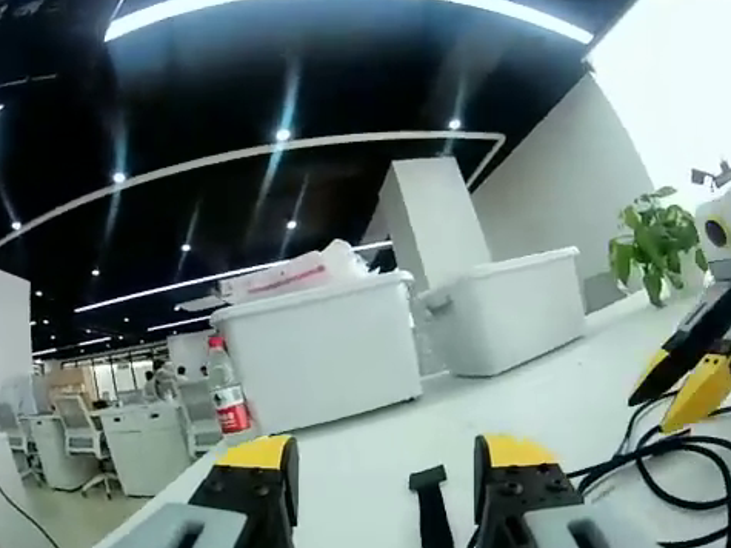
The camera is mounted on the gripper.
<question>I want the one farther from the camera, the bottle at (228, 396) or the spot at (314, 519).</question>
<answer>The bottle at (228, 396).</answer>
<question>I want the one farther from the camera, the spot at (173, 182) or the spot at (222, 57).</question>
<answer>The spot at (173, 182).</answer>
<question>I want the one farther from the camera, the spot at (390, 60) or the spot at (462, 364).</question>
<answer>The spot at (390, 60).</answer>
<question>Give me the depth of the spot at (427, 106).</question>
<answer>2.69 m.</answer>
